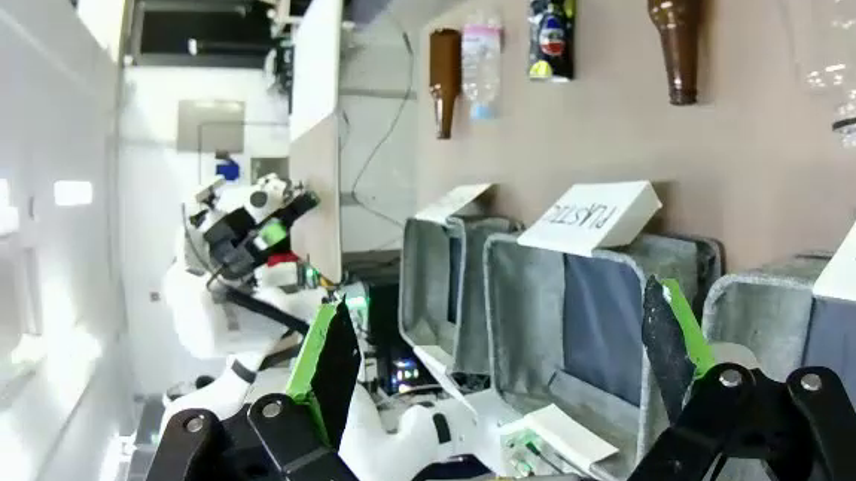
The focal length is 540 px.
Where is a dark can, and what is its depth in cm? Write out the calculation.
Position in the image: (551, 6)
Endpoints: (530, 34), (573, 34)
Apparent size = 573 - 530 = 43 px
Real size ≈ 5.3 cm
Depth = focal length × real size / apparent size = 540 × 5.3 / 43 = 66.6 cm
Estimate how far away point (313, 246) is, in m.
2.27
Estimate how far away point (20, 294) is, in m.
2.46
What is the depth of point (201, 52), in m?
5.04
